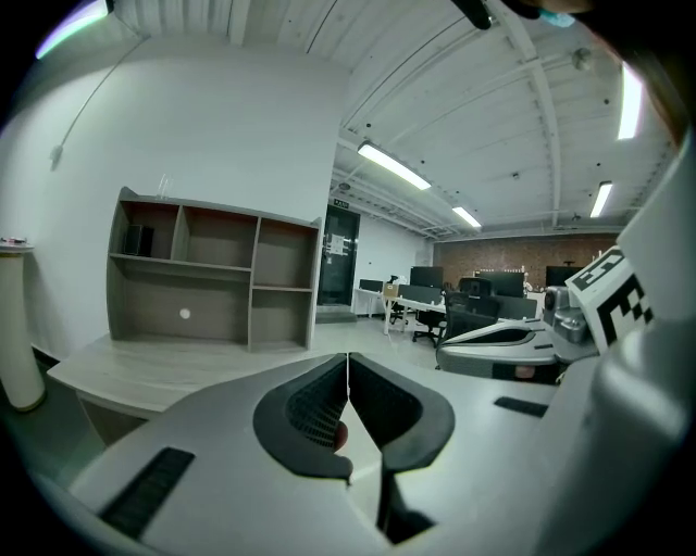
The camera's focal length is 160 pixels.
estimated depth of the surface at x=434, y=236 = 17 feet
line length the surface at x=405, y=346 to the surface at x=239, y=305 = 8 feet
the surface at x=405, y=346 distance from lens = 8 feet
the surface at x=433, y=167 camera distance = 7 feet
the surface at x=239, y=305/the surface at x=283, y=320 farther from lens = the surface at x=283, y=320
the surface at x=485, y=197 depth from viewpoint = 8 feet
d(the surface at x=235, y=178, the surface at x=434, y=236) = 19 feet
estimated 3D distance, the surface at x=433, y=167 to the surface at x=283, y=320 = 10 feet
